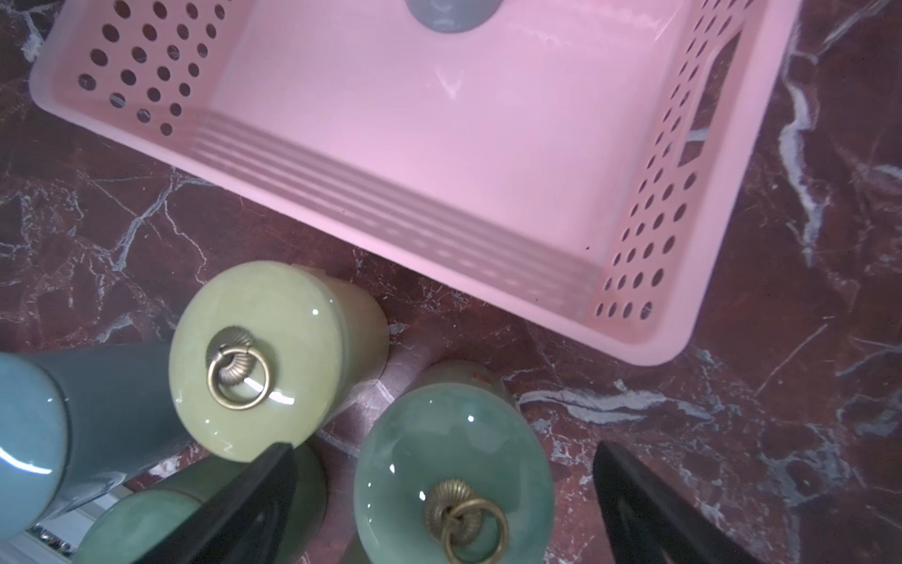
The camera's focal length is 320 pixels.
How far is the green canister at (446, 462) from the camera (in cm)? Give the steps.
Real size ≈ 7.6 cm
Edge pixels: (358, 462), (548, 462)
Size in pixels = 548 − 358 = 190 px
Distance from the camera = focal length × real size ÷ size in pixels = 320 × 7.6 ÷ 190 = 12.8 cm
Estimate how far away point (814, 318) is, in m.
0.196
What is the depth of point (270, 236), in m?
0.235
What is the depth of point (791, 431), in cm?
19.1
